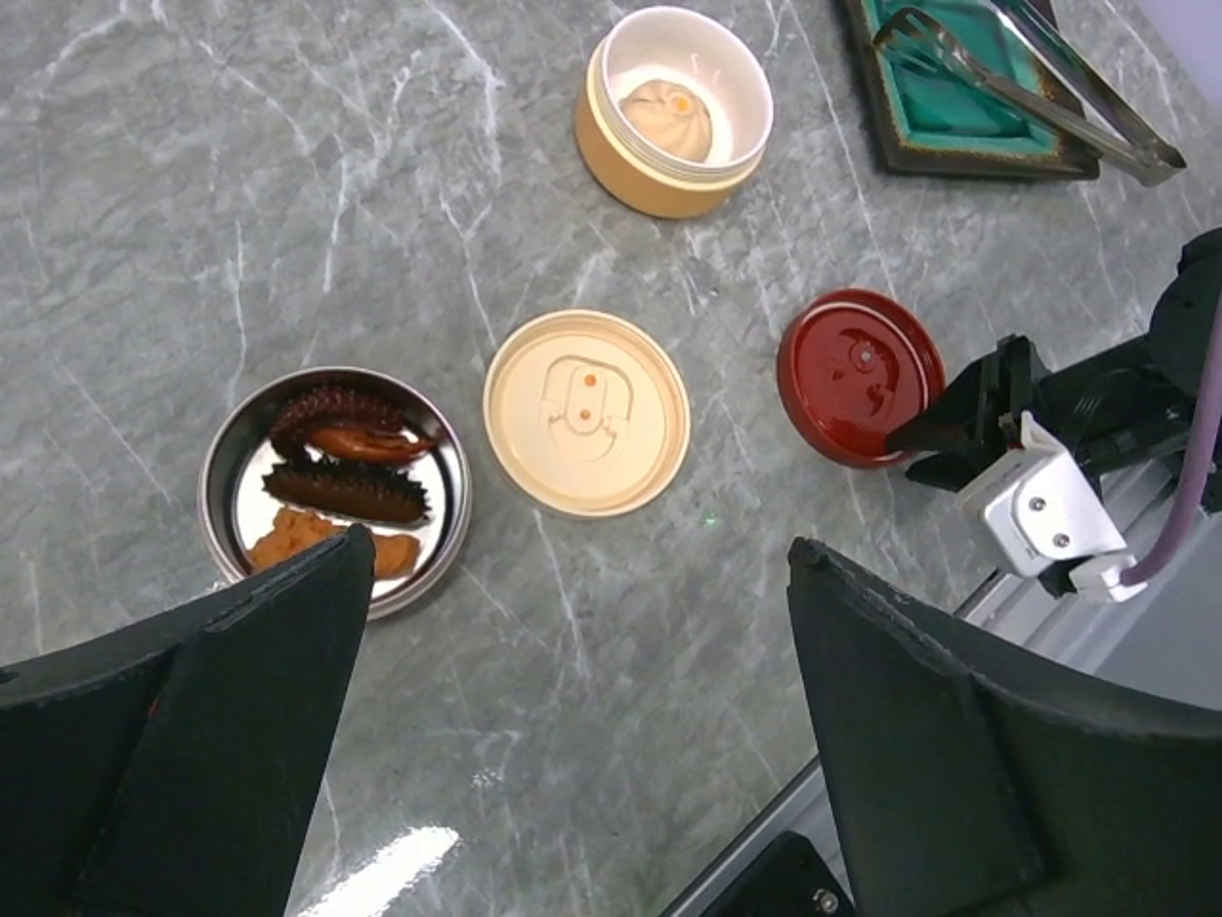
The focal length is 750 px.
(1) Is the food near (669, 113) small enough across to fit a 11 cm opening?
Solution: Yes.
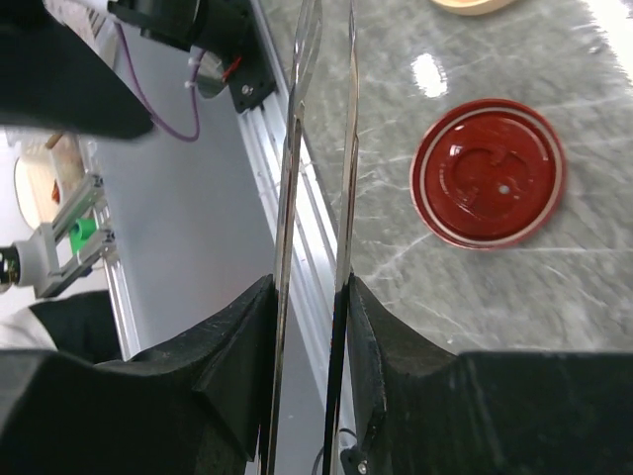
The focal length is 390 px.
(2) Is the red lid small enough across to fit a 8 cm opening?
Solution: No.
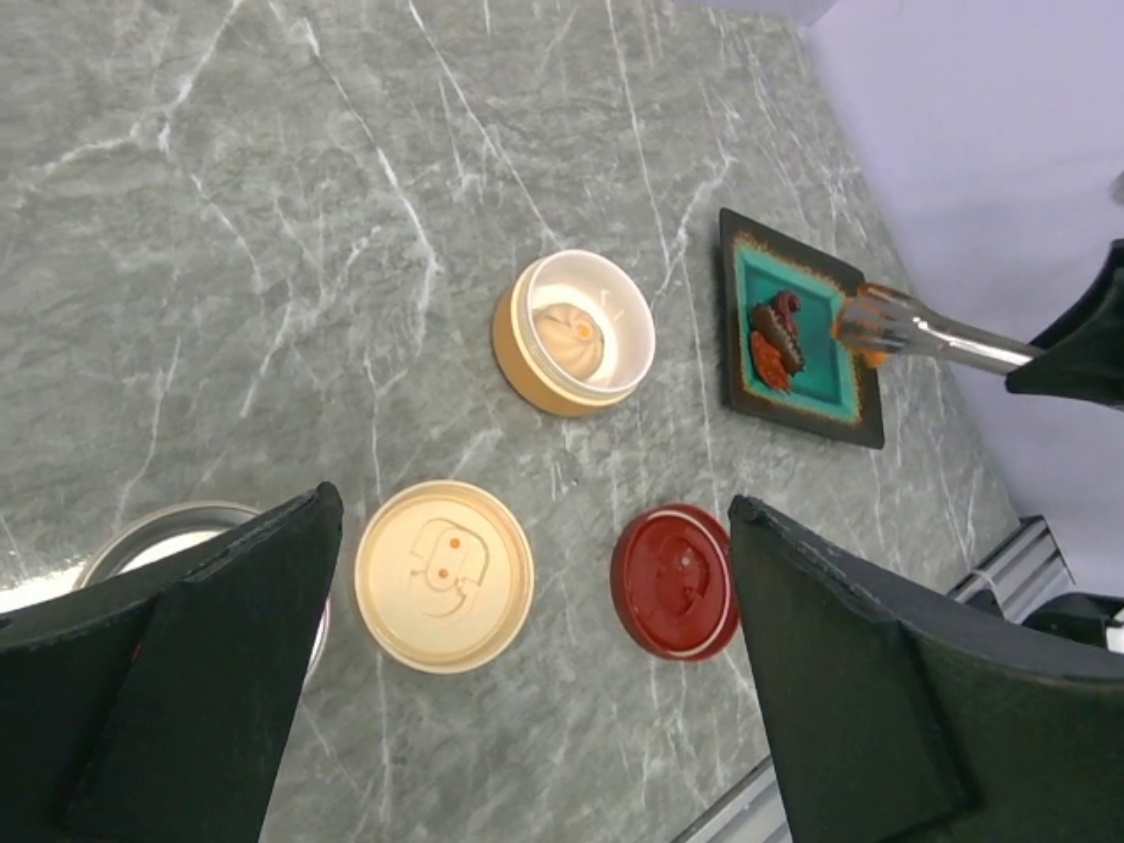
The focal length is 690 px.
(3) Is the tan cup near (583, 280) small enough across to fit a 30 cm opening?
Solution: Yes.
